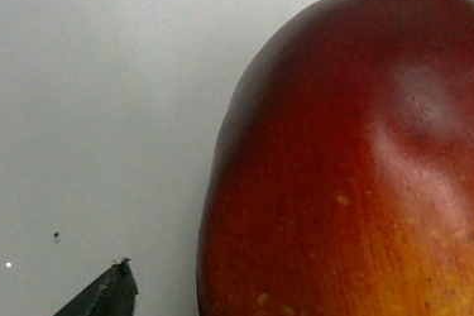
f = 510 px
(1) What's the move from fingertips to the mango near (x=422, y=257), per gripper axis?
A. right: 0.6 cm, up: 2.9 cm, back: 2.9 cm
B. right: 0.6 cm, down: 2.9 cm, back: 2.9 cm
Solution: A
